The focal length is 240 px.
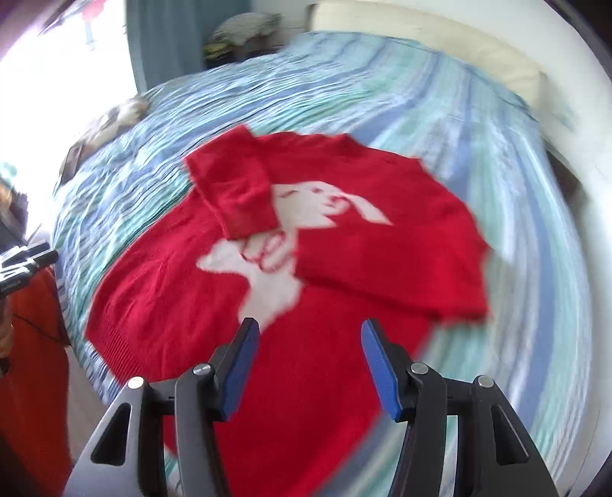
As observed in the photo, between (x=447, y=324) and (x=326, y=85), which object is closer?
(x=447, y=324)

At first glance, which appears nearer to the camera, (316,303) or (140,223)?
(316,303)

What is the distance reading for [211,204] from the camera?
27.7cm

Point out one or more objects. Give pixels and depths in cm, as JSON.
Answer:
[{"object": "small red sweater", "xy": [344, 267], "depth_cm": 22.6}]

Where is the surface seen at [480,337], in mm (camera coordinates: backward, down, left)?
(-193, 78, -185)

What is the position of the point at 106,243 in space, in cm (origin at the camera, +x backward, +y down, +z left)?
(-25.9, -3.1, 30.3)

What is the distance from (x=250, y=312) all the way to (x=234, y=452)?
0.13m

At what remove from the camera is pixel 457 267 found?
20.9 cm

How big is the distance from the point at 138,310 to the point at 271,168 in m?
0.26

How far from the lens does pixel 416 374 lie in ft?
0.22

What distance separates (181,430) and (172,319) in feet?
0.61

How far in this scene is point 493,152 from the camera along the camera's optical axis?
1.362 feet

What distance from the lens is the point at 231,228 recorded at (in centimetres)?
25.6

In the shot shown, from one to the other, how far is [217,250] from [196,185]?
126 millimetres

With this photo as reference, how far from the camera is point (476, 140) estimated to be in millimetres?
446

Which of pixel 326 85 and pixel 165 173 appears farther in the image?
pixel 326 85

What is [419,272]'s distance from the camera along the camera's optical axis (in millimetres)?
220

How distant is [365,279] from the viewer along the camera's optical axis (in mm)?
219
